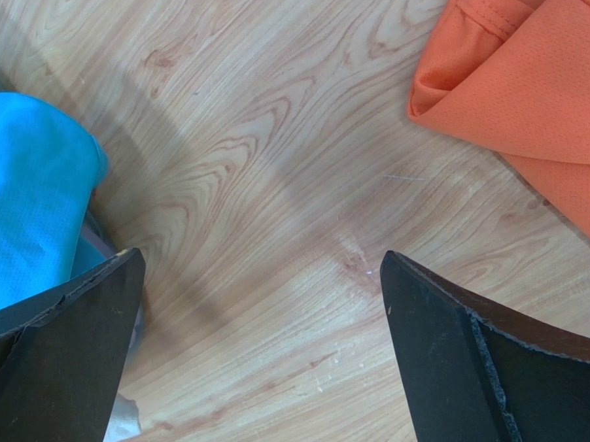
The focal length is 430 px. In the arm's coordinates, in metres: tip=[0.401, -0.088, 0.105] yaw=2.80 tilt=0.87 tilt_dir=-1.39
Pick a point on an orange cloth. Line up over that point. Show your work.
Orange cloth: at (544, 81)
Spot straight below the gripper: (351, 225)
Offset right in the image ≈ 0.082 m
Offset up in the image ≈ 0.066 m
Image right, in the arm's axes = (cos(yaw), sin(yaw)) = (cos(2.80), sin(2.80)) = (-0.942, 0.335)
Image up, in the arm's axes = (-sin(yaw), cos(yaw)) = (-0.335, -0.942)
Move = offset right × image right + offset up × image up = 0.082 × (-0.942, 0.335) + 0.066 × (-0.335, -0.942) = (-0.099, -0.035) m
Goal = tip + move = (0.401, -0.088) + (-0.099, -0.035) = (0.302, -0.123) m
Distance to move = √((-0.099)² + (-0.035)²) = 0.105 m
Lined up to begin with (within 0.02 m)? 0.105 ≥ 0.02, so no
